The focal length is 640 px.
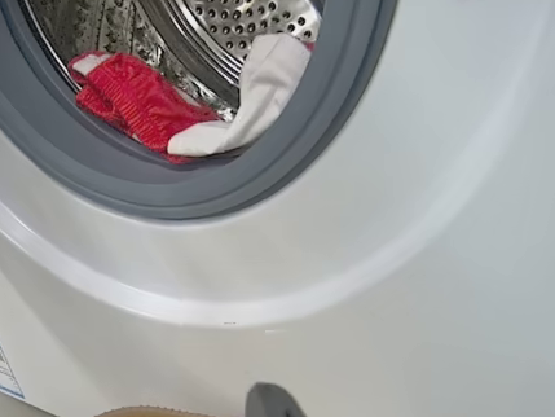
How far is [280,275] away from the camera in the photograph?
0.448 meters

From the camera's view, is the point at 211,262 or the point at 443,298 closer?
the point at 443,298

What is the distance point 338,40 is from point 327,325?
17.0 cm

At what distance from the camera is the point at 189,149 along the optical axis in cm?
49.5

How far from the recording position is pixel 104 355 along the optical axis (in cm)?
56.4

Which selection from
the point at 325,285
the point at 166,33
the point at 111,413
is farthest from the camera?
the point at 166,33

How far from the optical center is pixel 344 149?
392 millimetres

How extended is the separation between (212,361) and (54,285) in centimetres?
16.3

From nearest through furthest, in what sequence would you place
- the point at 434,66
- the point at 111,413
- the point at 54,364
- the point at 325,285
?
1. the point at 434,66
2. the point at 325,285
3. the point at 111,413
4. the point at 54,364

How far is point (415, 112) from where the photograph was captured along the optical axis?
364mm

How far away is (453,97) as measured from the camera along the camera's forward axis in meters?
0.351

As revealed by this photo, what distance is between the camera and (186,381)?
527 mm

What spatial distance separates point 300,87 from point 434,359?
17.7cm

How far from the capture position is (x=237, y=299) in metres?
0.477

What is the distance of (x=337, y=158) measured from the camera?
0.397 meters

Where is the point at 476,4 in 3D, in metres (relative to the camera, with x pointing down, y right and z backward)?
(-0.085, 0.082, -0.330)

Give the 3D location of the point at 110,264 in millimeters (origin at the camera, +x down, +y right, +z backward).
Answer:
(43, -136, -521)

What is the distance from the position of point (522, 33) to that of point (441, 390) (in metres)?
0.205

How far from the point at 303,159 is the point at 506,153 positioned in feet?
0.371

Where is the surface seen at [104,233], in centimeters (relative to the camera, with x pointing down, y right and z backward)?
(1.7, -13.8, -51.0)

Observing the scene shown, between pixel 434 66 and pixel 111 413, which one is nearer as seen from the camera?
pixel 434 66

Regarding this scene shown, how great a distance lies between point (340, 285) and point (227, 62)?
45.1 centimetres
